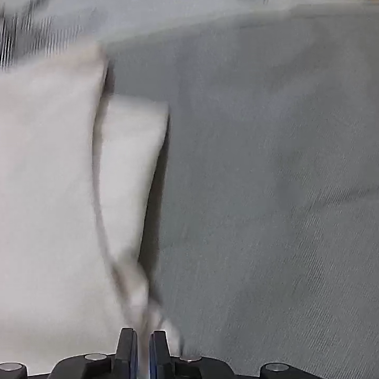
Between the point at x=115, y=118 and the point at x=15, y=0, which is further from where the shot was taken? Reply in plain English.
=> Looks like the point at x=15, y=0.
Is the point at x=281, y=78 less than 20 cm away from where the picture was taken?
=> no
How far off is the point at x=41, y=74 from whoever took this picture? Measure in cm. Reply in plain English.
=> 30.6 cm from the camera.
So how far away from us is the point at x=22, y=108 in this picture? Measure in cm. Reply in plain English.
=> Depth: 29.1 cm.
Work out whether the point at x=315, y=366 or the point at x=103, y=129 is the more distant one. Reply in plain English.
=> The point at x=103, y=129 is the more distant one.
